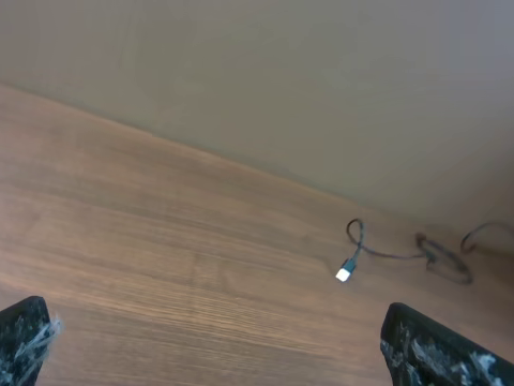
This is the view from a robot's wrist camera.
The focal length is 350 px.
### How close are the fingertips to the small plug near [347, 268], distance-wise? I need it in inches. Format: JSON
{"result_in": 16.1}

